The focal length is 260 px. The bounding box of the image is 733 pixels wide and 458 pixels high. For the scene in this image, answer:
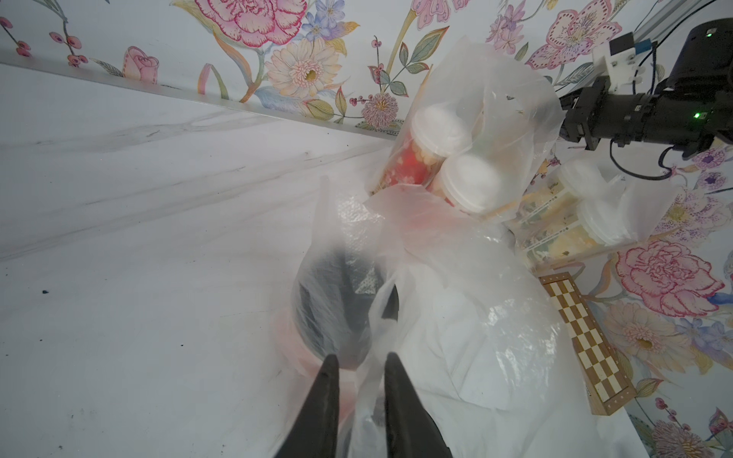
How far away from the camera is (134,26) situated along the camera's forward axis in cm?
38.5

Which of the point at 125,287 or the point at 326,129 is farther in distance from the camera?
the point at 326,129

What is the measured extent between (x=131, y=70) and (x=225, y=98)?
140mm

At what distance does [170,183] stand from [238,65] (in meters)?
0.237

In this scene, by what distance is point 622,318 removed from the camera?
1.894ft

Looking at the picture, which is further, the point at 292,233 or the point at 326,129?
the point at 326,129

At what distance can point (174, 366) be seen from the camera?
10.97 inches

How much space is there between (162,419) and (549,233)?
2.220 ft

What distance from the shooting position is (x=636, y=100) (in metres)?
0.336

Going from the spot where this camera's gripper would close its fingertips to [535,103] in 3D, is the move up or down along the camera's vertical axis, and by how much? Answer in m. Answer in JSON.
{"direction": "up", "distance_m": 0.186}

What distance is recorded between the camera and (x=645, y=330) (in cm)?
54.6

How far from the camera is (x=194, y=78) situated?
460mm

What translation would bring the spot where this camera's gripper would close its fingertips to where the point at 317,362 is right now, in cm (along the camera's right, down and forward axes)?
(-5.6, 11.1, 22.2)

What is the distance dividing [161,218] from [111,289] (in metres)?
0.094

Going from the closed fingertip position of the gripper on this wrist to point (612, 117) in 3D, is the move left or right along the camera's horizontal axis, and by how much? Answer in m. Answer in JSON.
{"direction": "right", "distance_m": 0.337}

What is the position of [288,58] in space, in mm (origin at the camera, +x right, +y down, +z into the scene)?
(-135, -281, 468)

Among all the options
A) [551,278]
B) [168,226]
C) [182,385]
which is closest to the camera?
[182,385]

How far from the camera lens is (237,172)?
0.417 m

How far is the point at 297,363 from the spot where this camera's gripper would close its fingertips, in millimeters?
272

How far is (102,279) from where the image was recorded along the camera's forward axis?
0.946 ft

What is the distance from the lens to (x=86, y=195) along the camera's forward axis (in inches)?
12.56

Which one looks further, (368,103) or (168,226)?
(368,103)

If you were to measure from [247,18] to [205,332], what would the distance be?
438 millimetres

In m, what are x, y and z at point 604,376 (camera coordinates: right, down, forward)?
(0.465, 0.277, 0.494)

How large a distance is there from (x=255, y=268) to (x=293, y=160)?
0.204 metres

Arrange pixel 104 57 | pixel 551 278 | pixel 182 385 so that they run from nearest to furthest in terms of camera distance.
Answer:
pixel 182 385 → pixel 104 57 → pixel 551 278

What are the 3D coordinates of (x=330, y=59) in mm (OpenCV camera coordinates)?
(-61, -290, 486)
